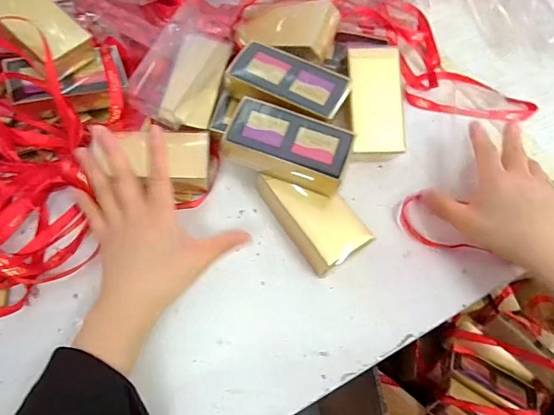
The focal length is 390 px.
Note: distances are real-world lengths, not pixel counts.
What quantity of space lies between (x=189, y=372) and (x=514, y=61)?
54.7 cm

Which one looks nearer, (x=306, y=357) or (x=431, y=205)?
(x=306, y=357)

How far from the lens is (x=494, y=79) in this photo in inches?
20.39

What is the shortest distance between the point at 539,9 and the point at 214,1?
1.498 ft

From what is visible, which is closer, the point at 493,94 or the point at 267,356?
the point at 267,356

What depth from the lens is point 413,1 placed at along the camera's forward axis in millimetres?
527

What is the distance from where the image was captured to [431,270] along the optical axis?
0.399 metres

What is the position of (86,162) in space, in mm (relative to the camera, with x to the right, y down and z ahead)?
(-174, -41, 337)

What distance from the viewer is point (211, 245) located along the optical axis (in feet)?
1.085

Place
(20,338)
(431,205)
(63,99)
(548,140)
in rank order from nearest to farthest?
(20,338) < (63,99) < (431,205) < (548,140)

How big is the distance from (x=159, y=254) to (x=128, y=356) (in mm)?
81

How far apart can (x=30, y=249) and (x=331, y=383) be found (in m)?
0.306

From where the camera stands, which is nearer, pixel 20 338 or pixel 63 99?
pixel 20 338

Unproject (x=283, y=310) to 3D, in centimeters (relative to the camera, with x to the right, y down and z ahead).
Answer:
(0.5, 9.7, 36.3)

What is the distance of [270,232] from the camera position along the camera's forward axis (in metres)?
0.392

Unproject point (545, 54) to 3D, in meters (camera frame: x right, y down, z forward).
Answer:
(0.353, -0.203, 0.548)

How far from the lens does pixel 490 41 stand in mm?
547

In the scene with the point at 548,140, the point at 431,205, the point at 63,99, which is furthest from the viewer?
the point at 548,140

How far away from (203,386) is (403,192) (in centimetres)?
28.2

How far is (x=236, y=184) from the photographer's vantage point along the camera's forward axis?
41.1 centimetres

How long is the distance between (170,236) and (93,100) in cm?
23.2

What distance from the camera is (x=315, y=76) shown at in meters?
0.397

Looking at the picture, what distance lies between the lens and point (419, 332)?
0.371 m
